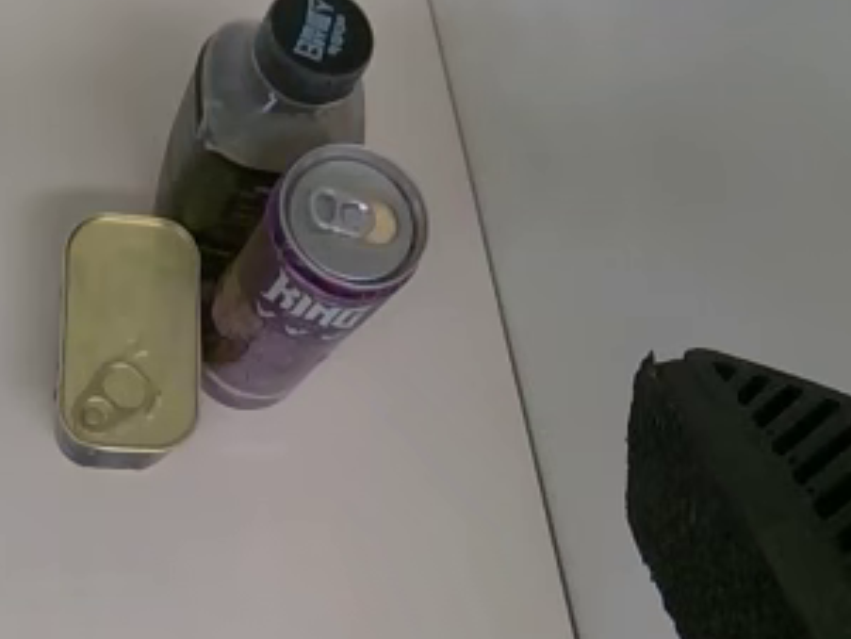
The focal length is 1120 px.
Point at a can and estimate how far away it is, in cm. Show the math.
Pixel: (335, 247)
Opposite edges: (256, 232), (354, 330)
Size in pixels = sqrt((354 - 256)**2 + (330 - 232)**2) = 139 px
Physical size ~ 5.1 cm
Depth = focal length * physical size / size in pixels = 1120 * 5.1 / 139 = 41.1 cm
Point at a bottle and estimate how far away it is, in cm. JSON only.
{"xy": [278, 83], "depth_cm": 39.1}
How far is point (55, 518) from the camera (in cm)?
46.2
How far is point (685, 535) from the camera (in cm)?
9.9
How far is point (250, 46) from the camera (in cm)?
40.9
